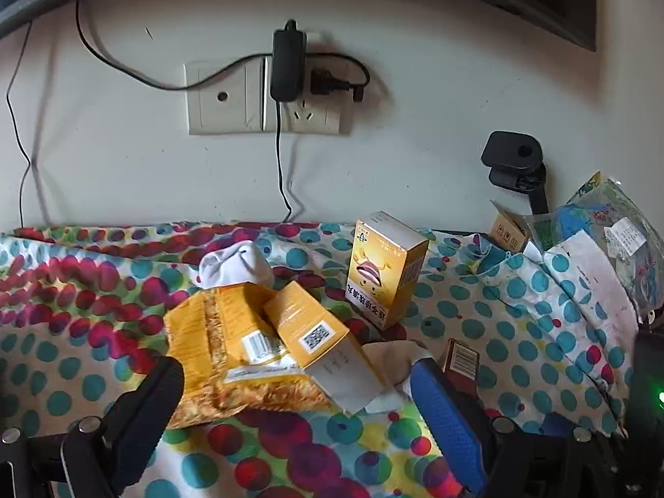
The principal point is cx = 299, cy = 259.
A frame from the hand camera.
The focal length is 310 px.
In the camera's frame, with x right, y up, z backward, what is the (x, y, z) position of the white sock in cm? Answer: -4.9, 0.4, -25.1
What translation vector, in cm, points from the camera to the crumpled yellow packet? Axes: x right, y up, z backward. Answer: -4.1, -5.0, -18.6
